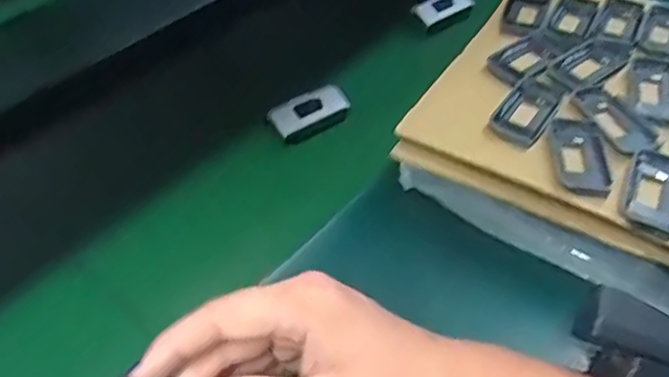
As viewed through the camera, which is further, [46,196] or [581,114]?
[46,196]

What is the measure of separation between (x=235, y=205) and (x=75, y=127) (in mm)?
596

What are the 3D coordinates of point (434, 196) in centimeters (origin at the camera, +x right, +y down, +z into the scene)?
(7.8, 0.6, 51.8)

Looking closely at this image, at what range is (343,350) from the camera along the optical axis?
0.31 metres

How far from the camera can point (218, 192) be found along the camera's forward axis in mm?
590

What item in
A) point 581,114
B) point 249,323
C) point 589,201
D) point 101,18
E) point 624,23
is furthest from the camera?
point 101,18

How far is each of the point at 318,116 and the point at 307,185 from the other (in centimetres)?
8.8

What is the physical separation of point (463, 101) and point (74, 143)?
29.46 inches

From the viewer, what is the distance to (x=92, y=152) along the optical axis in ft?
3.52

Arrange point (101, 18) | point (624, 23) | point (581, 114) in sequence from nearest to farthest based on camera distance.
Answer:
point (581, 114)
point (624, 23)
point (101, 18)

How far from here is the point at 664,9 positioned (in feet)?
1.93

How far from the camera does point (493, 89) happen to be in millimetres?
532

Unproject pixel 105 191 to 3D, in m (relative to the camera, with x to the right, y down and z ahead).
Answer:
(-0.380, 0.005, 1.091)

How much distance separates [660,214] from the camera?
0.44m

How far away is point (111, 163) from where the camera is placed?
1.09 m

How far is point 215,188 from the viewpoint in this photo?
600mm

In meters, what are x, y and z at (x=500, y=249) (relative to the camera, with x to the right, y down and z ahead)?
(0.127, 0.046, 0.503)

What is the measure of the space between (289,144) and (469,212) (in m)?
0.18

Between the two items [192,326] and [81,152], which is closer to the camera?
[192,326]

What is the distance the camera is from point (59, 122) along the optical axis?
3.395ft

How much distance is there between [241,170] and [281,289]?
30.5 centimetres

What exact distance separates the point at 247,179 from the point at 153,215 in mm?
102

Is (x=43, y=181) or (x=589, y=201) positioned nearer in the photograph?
(x=589, y=201)
